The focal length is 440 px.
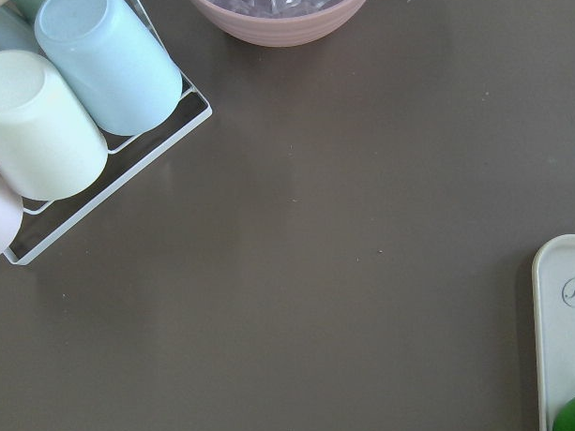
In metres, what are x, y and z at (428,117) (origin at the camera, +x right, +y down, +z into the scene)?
(0.134, -0.094, 0.418)

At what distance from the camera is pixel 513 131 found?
1.358ft

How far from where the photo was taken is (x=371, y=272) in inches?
15.41

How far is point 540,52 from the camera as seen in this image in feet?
1.41

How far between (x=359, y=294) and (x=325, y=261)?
42 mm

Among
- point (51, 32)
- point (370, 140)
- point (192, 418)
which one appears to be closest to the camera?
point (51, 32)

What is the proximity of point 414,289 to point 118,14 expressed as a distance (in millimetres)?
312

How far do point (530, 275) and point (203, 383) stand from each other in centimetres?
30.4

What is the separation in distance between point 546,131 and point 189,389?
404 mm

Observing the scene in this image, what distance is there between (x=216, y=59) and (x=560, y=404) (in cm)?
44.1

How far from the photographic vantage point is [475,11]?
0.44m

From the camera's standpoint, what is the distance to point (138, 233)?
40.2 cm

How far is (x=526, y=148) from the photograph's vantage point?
16.16 inches

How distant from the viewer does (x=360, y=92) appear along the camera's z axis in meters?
0.42

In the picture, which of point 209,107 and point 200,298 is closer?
point 200,298

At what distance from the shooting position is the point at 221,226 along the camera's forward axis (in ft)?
1.32

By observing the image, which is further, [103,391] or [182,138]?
[182,138]

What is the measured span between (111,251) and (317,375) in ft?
0.71

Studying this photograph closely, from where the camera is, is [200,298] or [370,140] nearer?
[200,298]

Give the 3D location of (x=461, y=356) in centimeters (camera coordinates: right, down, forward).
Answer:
(15.0, 12.2, 37.6)

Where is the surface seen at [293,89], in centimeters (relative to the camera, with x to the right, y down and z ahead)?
(0.5, -12.3, 42.6)

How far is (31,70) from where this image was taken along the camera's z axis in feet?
0.89

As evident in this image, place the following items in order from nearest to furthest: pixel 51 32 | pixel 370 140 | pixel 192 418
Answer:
pixel 51 32 < pixel 192 418 < pixel 370 140
